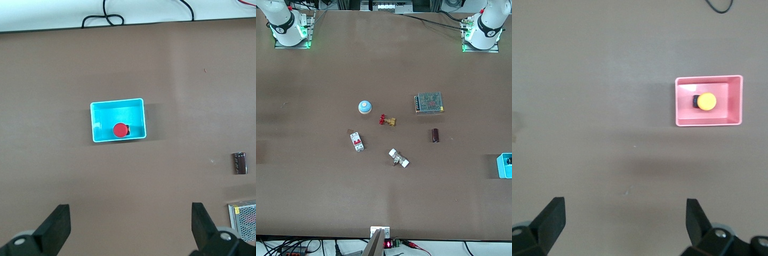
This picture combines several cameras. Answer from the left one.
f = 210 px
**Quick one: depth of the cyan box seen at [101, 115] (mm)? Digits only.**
635

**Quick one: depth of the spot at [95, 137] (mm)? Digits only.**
587

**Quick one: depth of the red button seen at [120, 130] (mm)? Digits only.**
545

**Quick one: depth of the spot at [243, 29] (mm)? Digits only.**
609

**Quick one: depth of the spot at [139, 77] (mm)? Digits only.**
631

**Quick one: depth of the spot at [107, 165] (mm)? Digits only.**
627

